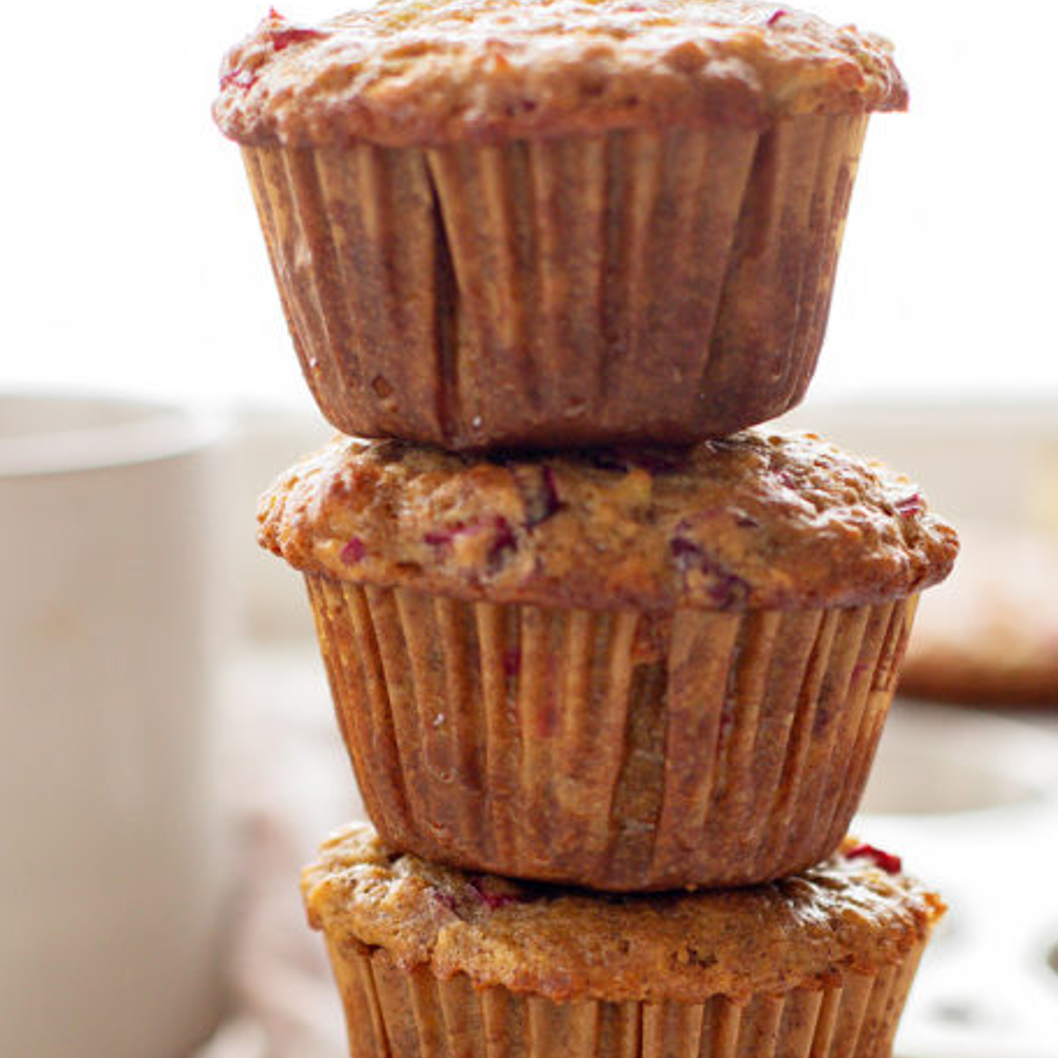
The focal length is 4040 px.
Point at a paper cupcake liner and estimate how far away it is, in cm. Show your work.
Pixel: (560, 279)
Endpoints: (284, 293), (834, 263)
Apparent size = sqrt((834 - 284)^2 + (293 - 263)^2) = 551 px
Physical size: about 6.0 cm
Distance = focal length * physical size / apparent size = 4040 * 6.0 / 551 = 44.0 cm
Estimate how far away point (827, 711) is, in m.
0.457
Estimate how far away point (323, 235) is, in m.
0.443
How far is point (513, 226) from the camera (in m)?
0.432
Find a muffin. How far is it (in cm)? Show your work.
Pixel: (611, 648)
Endpoints: (321, 636), (896, 662)
Apparent size = sqrt((896 - 321)^2 + (662 - 636)^2) = 576 px
Physical size: about 6.4 cm
Distance = focal length * physical size / apparent size = 4040 * 6.4 / 576 = 44.9 cm
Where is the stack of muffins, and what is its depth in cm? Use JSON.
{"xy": [578, 787], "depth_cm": 45.1}
